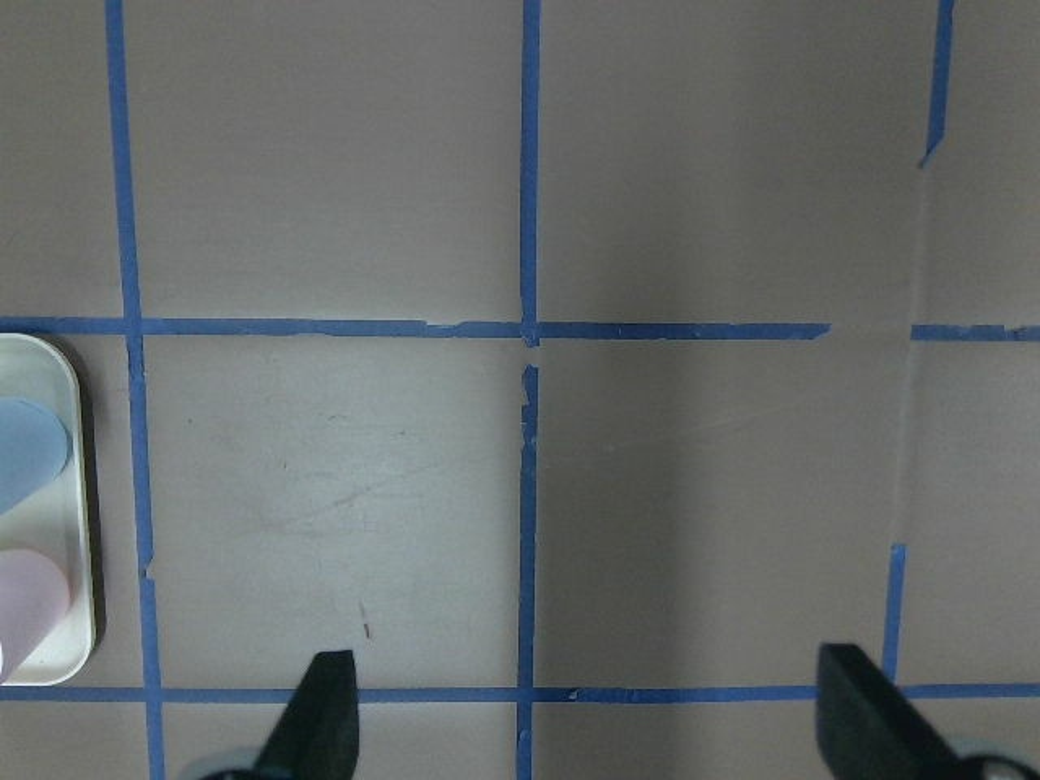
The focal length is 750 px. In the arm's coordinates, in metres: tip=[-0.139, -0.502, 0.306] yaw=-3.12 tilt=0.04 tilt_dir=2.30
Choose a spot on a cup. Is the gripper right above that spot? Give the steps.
Cup: at (34, 585)
Spot straight below the gripper: (533, 419)
Offset right in the picture ≈ -0.297 m
Offset up in the picture ≈ -0.092 m
Picture right, in the arm's axes = (cos(yaw), sin(yaw)) = (cos(-3.12), sin(-3.12)) = (-1.000, -0.022)
Picture up, in the arm's axes = (-sin(yaw), cos(yaw)) = (0.022, -1.000)
Move = offset right · picture right + offset up · picture up = -0.297 · (-1.000, -0.022) + (-0.092) · (0.022, -1.000) = (0.295, 0.099) m
New position = tip + move = (-0.139, -0.502) + (0.295, 0.099) = (0.156, -0.403) m
Distance to move = √(0.295² + 0.099²) = 0.311 m
Lined up (within 0.02 m)? 0.311 ≥ 0.02, so no
